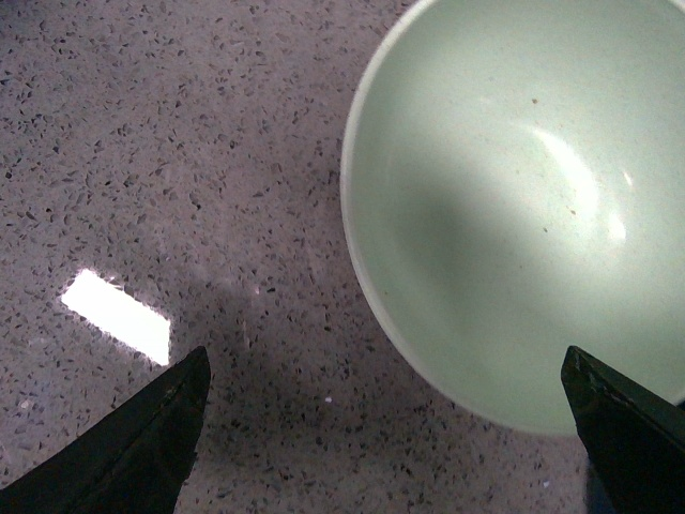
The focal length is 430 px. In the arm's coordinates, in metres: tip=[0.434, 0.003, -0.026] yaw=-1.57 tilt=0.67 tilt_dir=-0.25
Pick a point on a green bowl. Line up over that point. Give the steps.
Green bowl: at (515, 147)
Going straight down, the gripper lands at: (332, 341)
Error right in the picture ≈ 0.070 m
Error up in the picture ≈ 0.076 m
Picture right, in the arm's axes = (cos(yaw), sin(yaw)) = (cos(-1.57), sin(-1.57)) = (0.001, -1.000)
Picture up, in the arm's axes = (-sin(yaw), cos(yaw)) = (1.000, 0.001)
Move = error right * picture right + error up * picture up = 0.070 * (0.001, -1.000) + 0.076 * (1.000, 0.001) = (0.076, -0.070) m
Target = tip + move = (0.434, 0.003) + (0.076, -0.070) = (0.510, -0.067) m
Length of the move = sqrt(0.076^2 + (-0.070)^2) = 0.103 m
Lined up already (within 0.02 m)? 0.103 >= 0.02, so no
